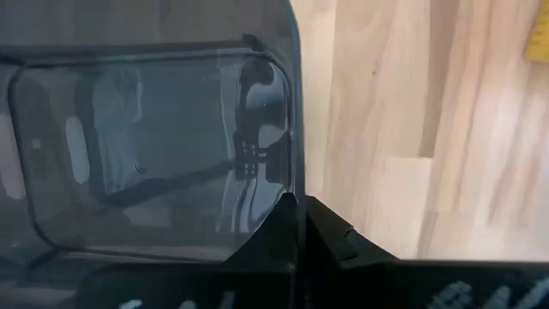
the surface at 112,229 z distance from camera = 0.257 meters
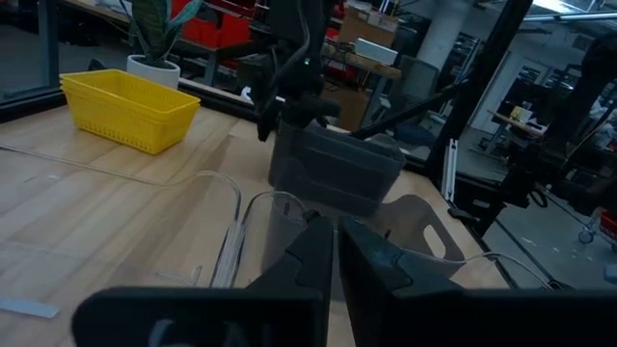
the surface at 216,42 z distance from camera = 2.114 meters
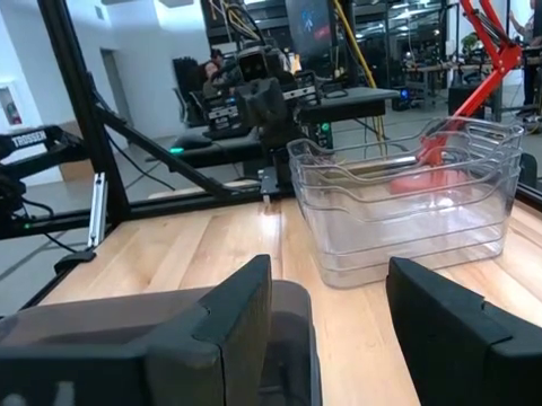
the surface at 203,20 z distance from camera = 4.450 meters
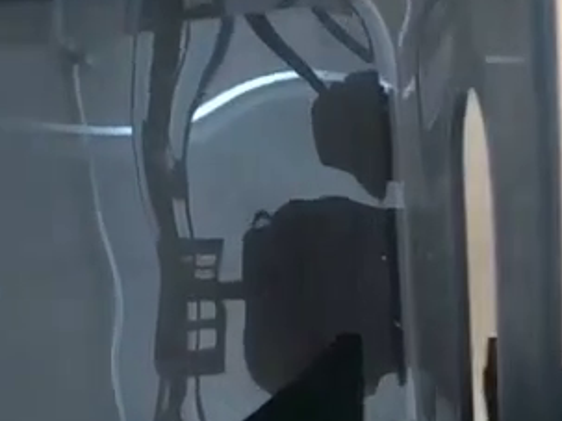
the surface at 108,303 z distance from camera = 0.140 meters
